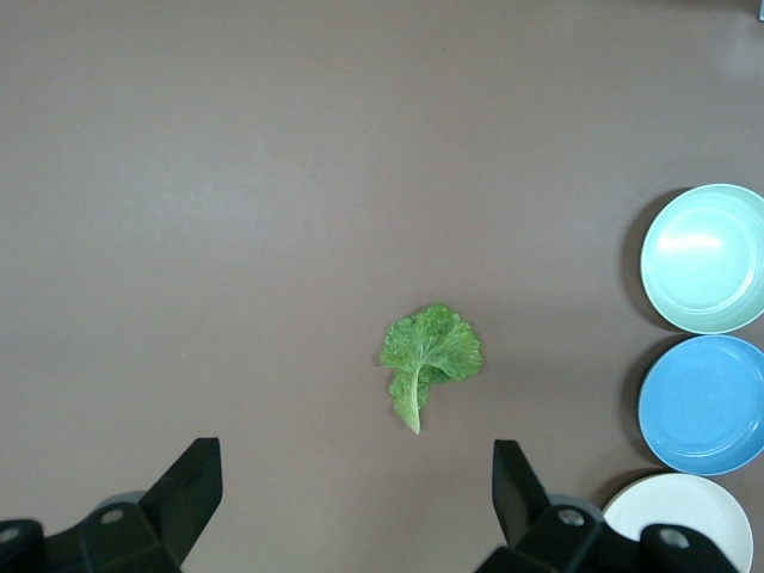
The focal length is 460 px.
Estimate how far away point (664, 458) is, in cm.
63.4
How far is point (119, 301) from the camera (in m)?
0.613
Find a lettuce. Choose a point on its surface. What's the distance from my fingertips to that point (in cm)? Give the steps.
Where the fingertips would meet: pixel (356, 466), depth ≈ 16.4 cm
Lettuce: pixel (431, 346), depth ≈ 60.8 cm
Forward = object depth - fingertip depth = 60.8 - 16.4 = 44.4 cm
Right of the fingertips ≈ 7.0 cm
Down from the fingertips ≈ 1.0 cm
Distance = sqrt(forward^2 + right^2 + down^2) = sqrt(44.4^2 + 7.0^2 + 1.0^2) = 45.0 cm
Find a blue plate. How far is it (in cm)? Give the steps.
Position in the image: (701, 396)
Edges: (701, 337), (701, 474)
Size in the image = 474 - 337 = 137 px
Physical size ≈ 19.3 cm
Distance = focal length * physical size / size in the image = 460 * 19.3 / 137 = 64.8 cm
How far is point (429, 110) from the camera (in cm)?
60.2
